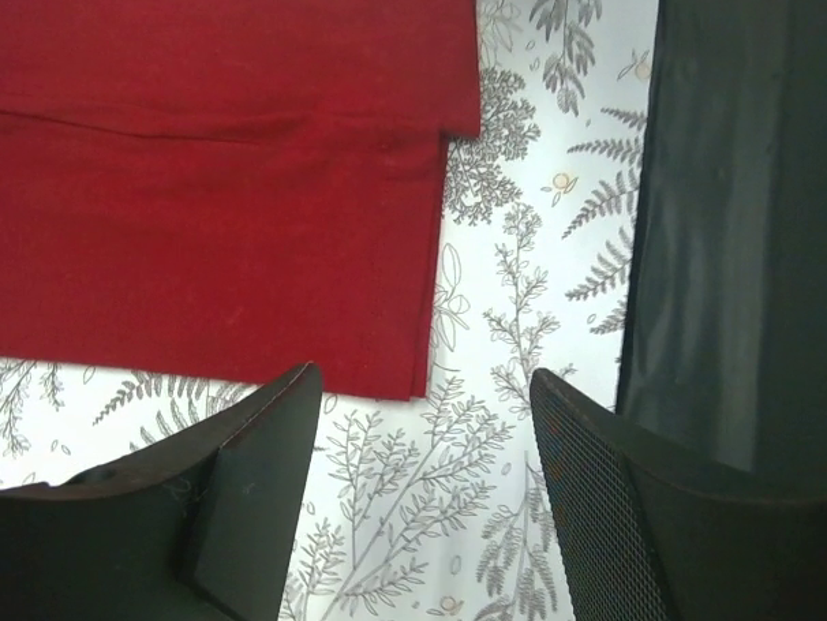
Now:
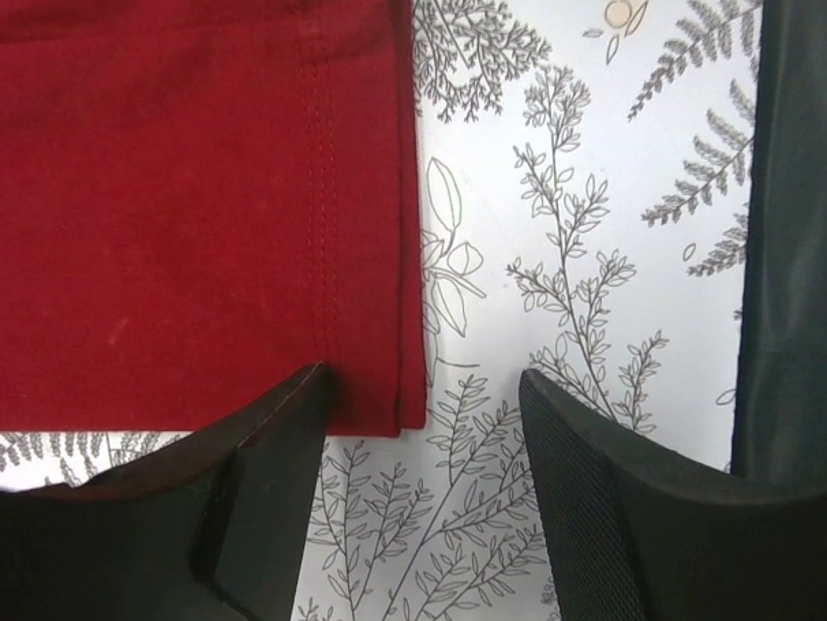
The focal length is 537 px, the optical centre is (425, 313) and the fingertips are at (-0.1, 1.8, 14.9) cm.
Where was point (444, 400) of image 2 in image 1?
[435, 390]
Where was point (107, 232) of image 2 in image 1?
[245, 254]
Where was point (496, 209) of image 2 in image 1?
[481, 278]
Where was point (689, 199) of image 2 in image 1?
[593, 288]
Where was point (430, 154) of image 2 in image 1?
[446, 241]
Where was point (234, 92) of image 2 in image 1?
[338, 187]
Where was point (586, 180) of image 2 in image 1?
[535, 269]
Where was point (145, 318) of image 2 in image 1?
[255, 310]
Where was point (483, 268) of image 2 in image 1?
[469, 311]
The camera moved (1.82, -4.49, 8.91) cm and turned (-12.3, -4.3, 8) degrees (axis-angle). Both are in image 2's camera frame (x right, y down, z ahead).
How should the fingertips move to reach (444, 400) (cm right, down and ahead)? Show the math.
Match in image 1: (435, 390)
Lens distortion: small
With the camera's turn undone = (435, 390) rotated by (12.3, 4.3, -8) degrees = (478, 270)
Shift in y = 270 − 400 = -130 px
Pixels from centre = 270 − 313 = -43 px
Depth = (focal length × move down − pixels from centre × move ahead) ÷ shift = (537 × (-4.49) − (-43) × 8.91) ÷ (-130) = (-2411.13 − (-383.13)) ÷ (-130) = -2028 ÷ (-130) = 15.6 cm
Right of the camera = (x − centre x) × depth ÷ focal length = (444 − 425) × 15.6 ÷ 537 = 0.6 cm
Down from the camera = (y − centre y) × depth ÷ focal length = (400 − 313) × 15.6 ÷ 537 = 2.5 cm
From the fingertips = (right, down, depth) − fingertips = (0.6, 2.5, 15.6) − (-0.1, 1.8, 14.9) = (0.7, 0.7, 0.7) cm
Would closing now pinch that exact spot? yes
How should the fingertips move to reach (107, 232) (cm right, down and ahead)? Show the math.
Match in image 1: (245, 254)
Lens distortion: small
With the camera's turn undone = (245, 254) rotated by (12.3, 4.3, -8) degrees = (268, 160)
Shift in x = 268 − 107 = 161 px
Pixels from centre = 268 − 425 = -157 px
Depth = (focal length × move right − pixels from centre × move ahead) ÷ shift = (537 × 1.82 − (-157) × 8.91) ÷ 161 = (977.34 − (-1398.87)) ÷ 161 = 2376.21 ÷ 161 = 14.8 cm
Right of the camera ≈ -8.9 cm
Down from the camera ≈ -2.3 cm
From the fingertips = (right, down, depth) − fingertips = (-8.9, -2.3, 14.8) − (-0.1, 1.8, 14.9) = (-8.8, -4.1, -0.1) cm
Would closing now pinch that exact spot? no
